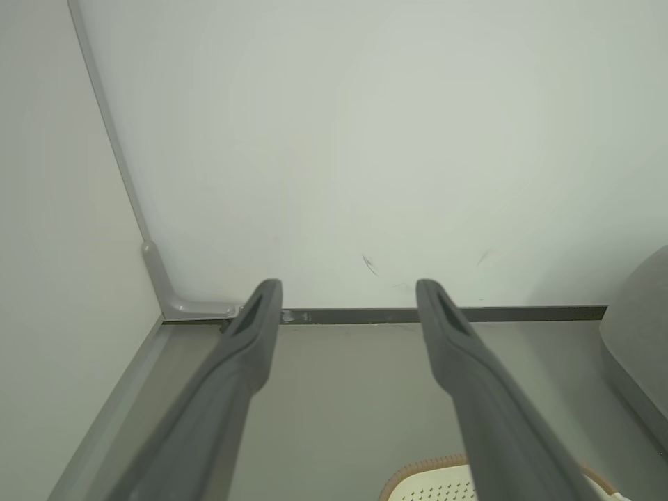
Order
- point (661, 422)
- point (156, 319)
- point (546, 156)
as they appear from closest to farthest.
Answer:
point (661, 422)
point (546, 156)
point (156, 319)

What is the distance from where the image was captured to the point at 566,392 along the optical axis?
689mm

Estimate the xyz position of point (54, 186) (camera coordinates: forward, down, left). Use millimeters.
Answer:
(564, -103, 452)

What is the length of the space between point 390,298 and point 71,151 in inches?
29.02

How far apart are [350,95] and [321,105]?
2.36 inches

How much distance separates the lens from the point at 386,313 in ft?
2.98

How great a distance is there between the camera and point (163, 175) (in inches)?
30.19

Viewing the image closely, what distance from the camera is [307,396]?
724 mm

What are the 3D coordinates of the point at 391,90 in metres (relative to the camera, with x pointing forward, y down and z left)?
(0.650, -0.307, -0.110)

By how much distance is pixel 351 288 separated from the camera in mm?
884

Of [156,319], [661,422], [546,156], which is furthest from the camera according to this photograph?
[156,319]

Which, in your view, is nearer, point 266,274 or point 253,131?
point 253,131

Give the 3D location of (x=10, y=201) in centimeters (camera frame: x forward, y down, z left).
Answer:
(47.9, -6.8, 45.0)

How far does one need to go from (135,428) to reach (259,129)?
25.66 inches

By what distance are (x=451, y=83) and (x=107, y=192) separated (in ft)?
2.32

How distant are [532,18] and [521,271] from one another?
21.31 inches

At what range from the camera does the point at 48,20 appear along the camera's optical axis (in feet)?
1.86

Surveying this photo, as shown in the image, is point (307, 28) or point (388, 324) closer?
point (307, 28)

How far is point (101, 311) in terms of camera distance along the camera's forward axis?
0.65 metres

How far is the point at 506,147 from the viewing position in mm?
680

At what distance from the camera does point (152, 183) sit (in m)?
0.78

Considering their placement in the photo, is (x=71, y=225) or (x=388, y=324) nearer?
(x=71, y=225)

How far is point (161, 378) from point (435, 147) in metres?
0.80
